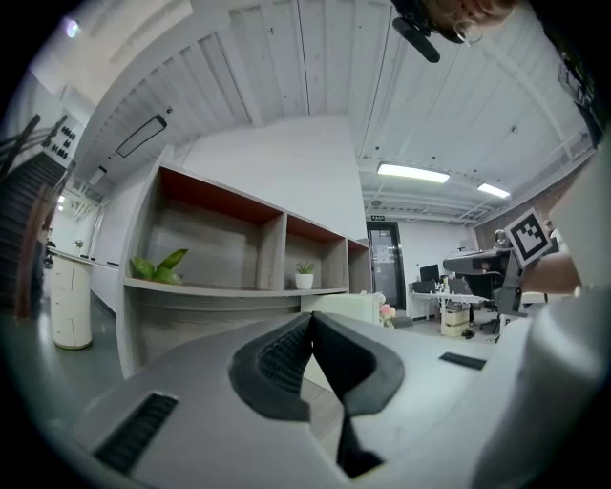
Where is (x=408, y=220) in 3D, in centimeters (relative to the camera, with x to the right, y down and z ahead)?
(273.6, -62.9, 346.3)

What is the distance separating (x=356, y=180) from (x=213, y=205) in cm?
102.7

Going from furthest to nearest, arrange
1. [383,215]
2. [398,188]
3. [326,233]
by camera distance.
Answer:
[383,215]
[398,188]
[326,233]

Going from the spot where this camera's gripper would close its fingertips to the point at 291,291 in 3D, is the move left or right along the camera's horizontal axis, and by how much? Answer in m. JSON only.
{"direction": "left", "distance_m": 0.049}

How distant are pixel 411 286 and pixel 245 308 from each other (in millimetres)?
3870

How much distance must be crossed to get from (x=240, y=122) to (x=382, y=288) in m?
4.18

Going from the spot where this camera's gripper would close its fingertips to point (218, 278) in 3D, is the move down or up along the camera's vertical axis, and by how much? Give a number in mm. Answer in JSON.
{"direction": "down", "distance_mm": 42}

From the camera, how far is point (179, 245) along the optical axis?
28.9 centimetres

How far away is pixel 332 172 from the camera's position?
1.08m

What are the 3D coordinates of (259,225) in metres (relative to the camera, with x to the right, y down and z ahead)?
(-0.162, -0.057, 0.464)

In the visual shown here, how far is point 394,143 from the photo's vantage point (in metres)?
1.61

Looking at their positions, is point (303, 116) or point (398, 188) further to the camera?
point (398, 188)

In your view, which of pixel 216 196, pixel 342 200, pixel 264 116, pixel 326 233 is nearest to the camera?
pixel 216 196

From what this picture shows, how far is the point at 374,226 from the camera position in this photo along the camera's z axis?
143.30 inches

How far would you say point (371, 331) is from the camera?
2.91 inches

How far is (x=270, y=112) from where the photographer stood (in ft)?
4.28

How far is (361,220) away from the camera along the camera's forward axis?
94.5 centimetres

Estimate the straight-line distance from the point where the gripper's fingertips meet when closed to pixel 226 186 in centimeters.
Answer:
30.3

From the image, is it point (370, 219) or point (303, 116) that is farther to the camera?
point (370, 219)

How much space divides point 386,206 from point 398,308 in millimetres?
2531

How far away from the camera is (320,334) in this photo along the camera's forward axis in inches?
3.80

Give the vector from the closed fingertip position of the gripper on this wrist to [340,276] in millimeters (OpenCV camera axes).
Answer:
(122, 81, 454)

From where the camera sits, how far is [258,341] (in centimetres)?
6.5

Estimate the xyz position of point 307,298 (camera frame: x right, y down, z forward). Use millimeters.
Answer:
(0, 207, 519)

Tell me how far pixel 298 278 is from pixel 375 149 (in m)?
2.22

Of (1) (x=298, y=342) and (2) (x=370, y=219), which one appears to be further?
(2) (x=370, y=219)

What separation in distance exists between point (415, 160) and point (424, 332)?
308.1 centimetres
